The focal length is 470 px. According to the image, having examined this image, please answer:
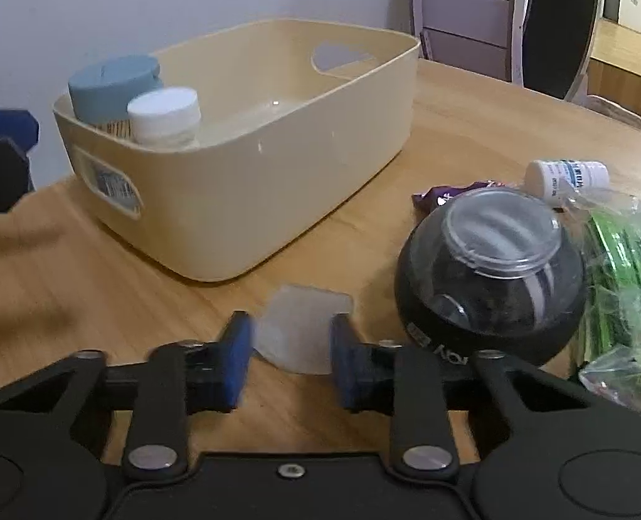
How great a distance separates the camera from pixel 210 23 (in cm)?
81.4

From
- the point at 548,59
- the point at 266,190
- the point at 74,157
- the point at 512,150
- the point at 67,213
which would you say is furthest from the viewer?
the point at 548,59

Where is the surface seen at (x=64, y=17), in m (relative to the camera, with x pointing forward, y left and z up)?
(0.615, 0.424, 0.395)

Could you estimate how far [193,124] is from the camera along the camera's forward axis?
0.19 m

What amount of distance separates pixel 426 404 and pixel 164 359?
0.06m

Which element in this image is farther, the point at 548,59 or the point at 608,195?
the point at 548,59

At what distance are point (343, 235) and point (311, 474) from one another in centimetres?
18.3

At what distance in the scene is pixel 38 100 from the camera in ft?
2.17

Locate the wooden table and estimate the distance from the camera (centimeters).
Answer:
[28,297], 20.0 centimeters

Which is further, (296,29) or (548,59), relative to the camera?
(548,59)

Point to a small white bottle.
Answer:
(564,178)

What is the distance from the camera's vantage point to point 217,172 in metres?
0.17

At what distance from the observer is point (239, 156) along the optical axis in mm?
169

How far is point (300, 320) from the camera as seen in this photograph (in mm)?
181

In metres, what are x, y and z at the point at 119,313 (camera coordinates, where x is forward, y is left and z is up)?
(0.195, 0.089, -0.025)

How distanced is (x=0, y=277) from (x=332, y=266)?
17.8cm

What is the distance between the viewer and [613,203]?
8.18 inches

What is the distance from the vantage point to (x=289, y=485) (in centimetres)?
5.4

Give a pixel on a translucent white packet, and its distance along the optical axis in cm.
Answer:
(304, 329), 17.7 cm

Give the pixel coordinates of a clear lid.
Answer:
[489,272]

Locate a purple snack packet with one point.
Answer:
[442,194]

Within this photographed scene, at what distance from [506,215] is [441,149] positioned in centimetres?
16.5
